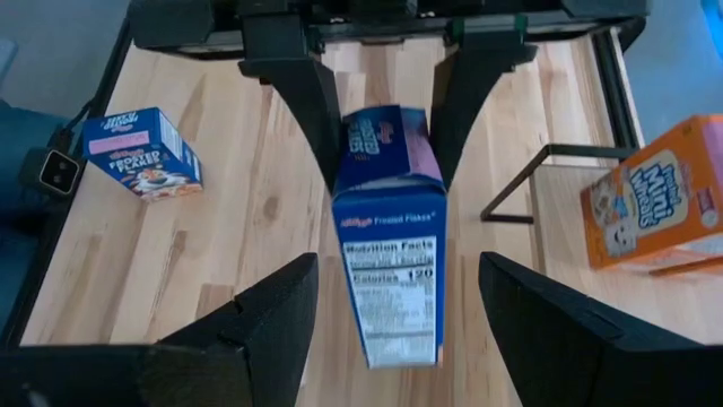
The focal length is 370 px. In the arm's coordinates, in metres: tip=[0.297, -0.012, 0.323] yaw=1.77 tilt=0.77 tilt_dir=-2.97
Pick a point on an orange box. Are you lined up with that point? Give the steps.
Orange box: at (653, 202)
Where the gripper would land if it went straight down: (389, 295)
Error right in the image ≈ 0.182 m
Error up in the image ≈ 0.071 m
Image right, in the arm's axes = (cos(yaw), sin(yaw)) = (cos(1.77), sin(1.77)) = (-0.198, 0.980)
Image up, in the arm's axes = (-sin(yaw), cos(yaw)) = (-0.980, -0.198)
Move = error right * image right + error up * image up = 0.182 * (-0.198, 0.980) + 0.071 * (-0.980, -0.198) = (-0.106, 0.164) m
Target = tip + move = (0.297, -0.012) + (-0.106, 0.164) = (0.191, 0.152) m
Length of the move = sqrt((-0.106)^2 + 0.164^2) = 0.195 m
Lined up (within 0.02 m)? 0.195 >= 0.02, so no
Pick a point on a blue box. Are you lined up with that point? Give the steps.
Blue box: at (390, 193)
Where the gripper would land if it went straight down: (389, 295)
Error right in the image ≈ -0.002 m
Error up in the image ≈ 0.029 m
Image right, in the arm's axes = (cos(yaw), sin(yaw)) = (cos(1.77), sin(1.77)) = (-0.198, 0.980)
Image up, in the arm's axes = (-sin(yaw), cos(yaw)) = (-0.980, -0.198)
Move = error right * image right + error up * image up = -0.002 * (-0.198, 0.980) + 0.029 * (-0.980, -0.198) = (-0.028, -0.008) m
Target = tip + move = (0.297, -0.012) + (-0.028, -0.008) = (0.269, -0.020) m
Length of the move = sqrt((-0.028)^2 + (-0.008)^2) = 0.029 m
Lined up (within 0.02 m)? 0.029 >= 0.02, so no
